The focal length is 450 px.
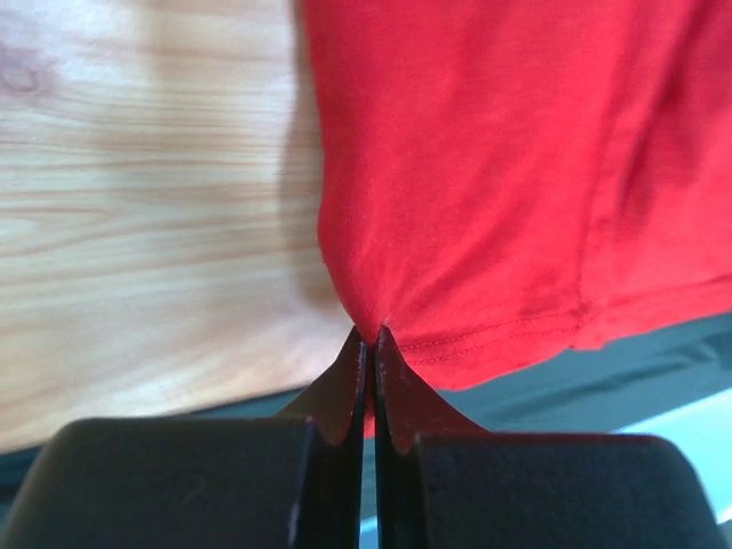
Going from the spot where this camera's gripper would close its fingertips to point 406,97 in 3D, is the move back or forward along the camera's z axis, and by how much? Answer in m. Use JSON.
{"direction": "back", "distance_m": 0.027}

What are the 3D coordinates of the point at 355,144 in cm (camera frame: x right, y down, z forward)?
(-0.5, -3.7, 12.3)

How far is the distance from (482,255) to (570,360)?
12.2cm

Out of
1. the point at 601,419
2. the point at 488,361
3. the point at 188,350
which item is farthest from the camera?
the point at 601,419

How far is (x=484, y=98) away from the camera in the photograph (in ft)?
0.438

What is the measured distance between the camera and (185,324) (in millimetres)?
142

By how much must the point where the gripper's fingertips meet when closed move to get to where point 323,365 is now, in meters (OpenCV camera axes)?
(-0.019, 0.014, 0.028)

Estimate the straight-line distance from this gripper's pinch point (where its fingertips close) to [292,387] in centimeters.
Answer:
4.8

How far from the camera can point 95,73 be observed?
0.319 ft

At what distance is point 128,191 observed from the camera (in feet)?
0.373

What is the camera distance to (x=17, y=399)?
0.441 ft

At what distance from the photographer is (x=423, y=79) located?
0.122 metres

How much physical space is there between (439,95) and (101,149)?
0.090 meters

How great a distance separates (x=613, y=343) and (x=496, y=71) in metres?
0.188

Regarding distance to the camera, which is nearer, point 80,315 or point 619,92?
point 80,315

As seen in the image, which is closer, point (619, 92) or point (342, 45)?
point (342, 45)

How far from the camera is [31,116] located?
0.319 feet

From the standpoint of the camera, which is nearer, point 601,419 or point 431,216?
point 431,216

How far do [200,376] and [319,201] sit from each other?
7.6 cm

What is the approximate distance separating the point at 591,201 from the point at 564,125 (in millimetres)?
40

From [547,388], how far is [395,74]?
202 millimetres

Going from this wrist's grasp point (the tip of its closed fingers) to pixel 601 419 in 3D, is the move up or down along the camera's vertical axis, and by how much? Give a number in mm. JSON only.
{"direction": "down", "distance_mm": 76}

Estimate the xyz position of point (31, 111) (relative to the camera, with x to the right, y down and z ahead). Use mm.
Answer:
(-75, -36, 97)

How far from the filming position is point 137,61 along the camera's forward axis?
0.099 meters

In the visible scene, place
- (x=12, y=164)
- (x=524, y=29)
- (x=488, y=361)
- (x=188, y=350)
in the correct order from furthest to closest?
(x=488, y=361) → (x=188, y=350) → (x=524, y=29) → (x=12, y=164)

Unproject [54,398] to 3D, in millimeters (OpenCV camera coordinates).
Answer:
(-101, 38, 139)

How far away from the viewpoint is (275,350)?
0.534ft
